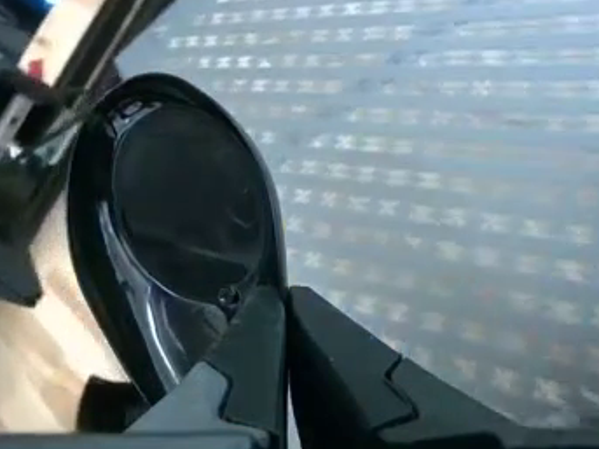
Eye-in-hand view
**Question:** What's the distance from my viewpoint to the surface at <173, 30> (cm)?
**Answer:** 49.4 cm

**Question:** Estimate depth: the dark teardrop-shaped mini plate @ <184, 215>. Use cm.
**Answer:** 14.3 cm

**Question:** For my depth test, please say which of the surface at <194, 418> and the surface at <344, 285> is the farther object.
**Answer:** the surface at <344, 285>

**Question:** Next: the surface at <385, 18> or the surface at <175, 98>, which is closer to the camera?
**Answer:** the surface at <175, 98>

**Question:** Hey, which is nearer the camera, the surface at <385, 196> or the surface at <56, 397>?
**Answer:** the surface at <385, 196>

